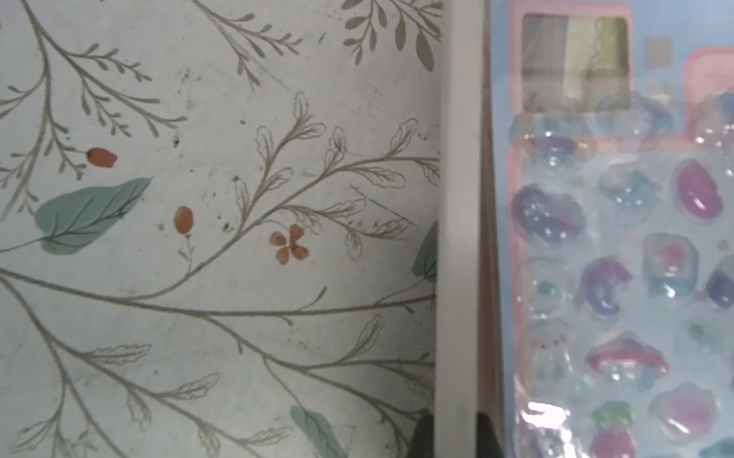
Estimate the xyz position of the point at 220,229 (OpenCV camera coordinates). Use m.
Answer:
(-0.045, -0.001, 0.156)

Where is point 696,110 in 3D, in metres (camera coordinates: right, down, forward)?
(0.073, -0.025, 0.087)

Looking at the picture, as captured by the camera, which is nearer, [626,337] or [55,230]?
[626,337]

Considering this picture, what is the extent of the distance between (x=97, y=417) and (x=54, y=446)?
0.041ft

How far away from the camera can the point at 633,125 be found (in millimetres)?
88

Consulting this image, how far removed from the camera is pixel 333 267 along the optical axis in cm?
15.4

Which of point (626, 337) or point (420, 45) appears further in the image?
point (420, 45)

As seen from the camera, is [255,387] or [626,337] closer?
[626,337]

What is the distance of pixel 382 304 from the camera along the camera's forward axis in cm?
15.4

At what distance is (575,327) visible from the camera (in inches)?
3.71

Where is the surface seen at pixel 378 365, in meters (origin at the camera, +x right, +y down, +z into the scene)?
(0.005, 0.041, 0.152)

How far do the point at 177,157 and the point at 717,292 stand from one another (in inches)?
6.23

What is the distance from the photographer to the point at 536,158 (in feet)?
0.295

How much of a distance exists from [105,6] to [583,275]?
16.8cm

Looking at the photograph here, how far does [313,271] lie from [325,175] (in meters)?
0.030

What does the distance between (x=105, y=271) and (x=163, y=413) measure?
4.4cm

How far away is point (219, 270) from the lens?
0.509 ft

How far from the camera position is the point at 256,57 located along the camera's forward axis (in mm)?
159

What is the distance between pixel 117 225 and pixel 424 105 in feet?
0.341

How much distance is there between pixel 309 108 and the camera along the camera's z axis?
0.158 meters

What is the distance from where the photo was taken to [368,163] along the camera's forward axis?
0.157 metres
